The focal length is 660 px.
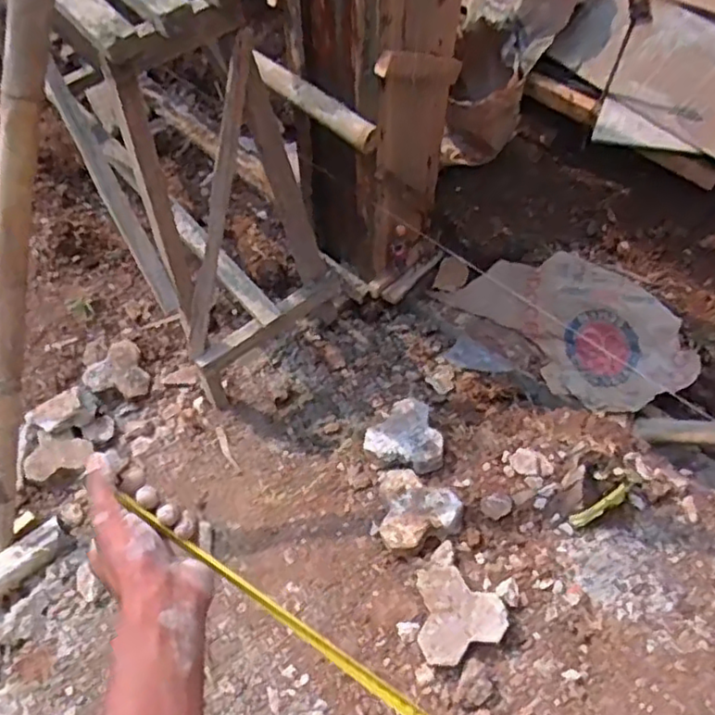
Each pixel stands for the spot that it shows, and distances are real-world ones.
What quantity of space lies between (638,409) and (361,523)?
33.71 inches

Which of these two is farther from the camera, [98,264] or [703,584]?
[98,264]

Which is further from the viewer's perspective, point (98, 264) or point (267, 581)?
point (98, 264)

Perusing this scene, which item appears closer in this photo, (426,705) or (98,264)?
(426,705)

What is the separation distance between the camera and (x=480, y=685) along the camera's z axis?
51.04 inches

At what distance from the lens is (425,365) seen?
6.819 feet

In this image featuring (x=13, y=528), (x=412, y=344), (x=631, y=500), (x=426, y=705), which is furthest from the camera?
(x=412, y=344)

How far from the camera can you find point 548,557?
55.96 inches

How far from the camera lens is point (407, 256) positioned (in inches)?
80.52

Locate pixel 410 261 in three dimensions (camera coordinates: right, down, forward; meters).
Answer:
(0.169, -0.304, 2.077)

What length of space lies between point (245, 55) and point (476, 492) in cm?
108.8

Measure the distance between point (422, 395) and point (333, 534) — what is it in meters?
0.630

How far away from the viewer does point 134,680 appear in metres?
0.396

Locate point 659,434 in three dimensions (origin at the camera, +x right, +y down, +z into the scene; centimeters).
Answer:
(83.9, 21.5, 181.9)

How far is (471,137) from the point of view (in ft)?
6.366

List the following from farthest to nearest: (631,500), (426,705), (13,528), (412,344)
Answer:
(412,344) → (13,528) → (631,500) → (426,705)

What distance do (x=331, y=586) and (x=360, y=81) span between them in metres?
1.180

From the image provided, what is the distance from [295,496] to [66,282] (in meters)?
1.093

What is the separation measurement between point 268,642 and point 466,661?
0.420m

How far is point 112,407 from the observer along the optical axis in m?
2.026

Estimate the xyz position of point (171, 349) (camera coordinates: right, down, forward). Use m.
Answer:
(-0.593, -0.025, 2.094)

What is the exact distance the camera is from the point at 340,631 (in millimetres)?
1392

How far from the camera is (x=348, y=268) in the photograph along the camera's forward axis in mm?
2133
